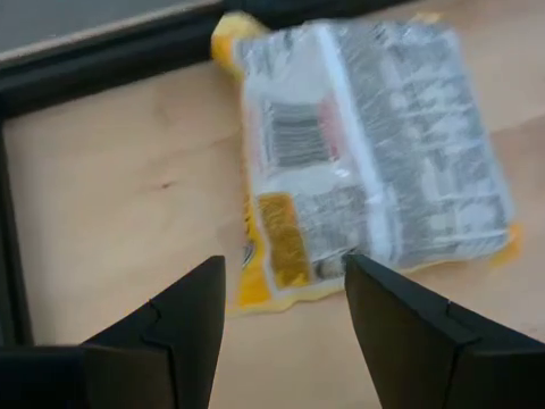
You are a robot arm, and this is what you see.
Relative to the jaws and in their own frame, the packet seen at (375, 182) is 0.033 m right, 0.018 m up and 0.035 m forward.
